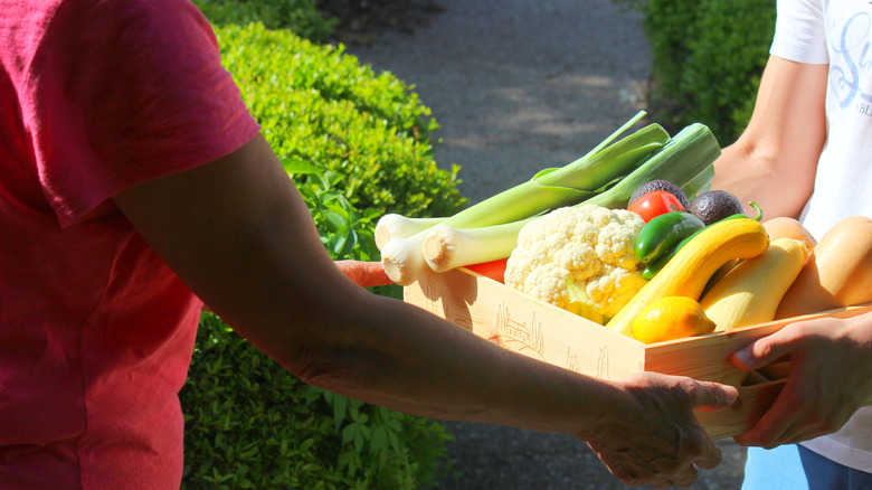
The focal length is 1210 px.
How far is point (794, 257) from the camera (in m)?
1.285
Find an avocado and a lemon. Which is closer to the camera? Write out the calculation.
Avocado: at (661, 187), depth ≈ 140.9 cm
Lemon: at (671, 320), depth ≈ 117.7 cm
Depths: 117.7 < 140.9
Answer: lemon
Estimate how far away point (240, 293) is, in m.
1.005
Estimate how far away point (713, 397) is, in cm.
117.7
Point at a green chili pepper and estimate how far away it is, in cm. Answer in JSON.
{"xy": [685, 241], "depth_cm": 129.1}
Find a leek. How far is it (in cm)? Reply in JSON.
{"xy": [661, 165], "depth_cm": 145.9}
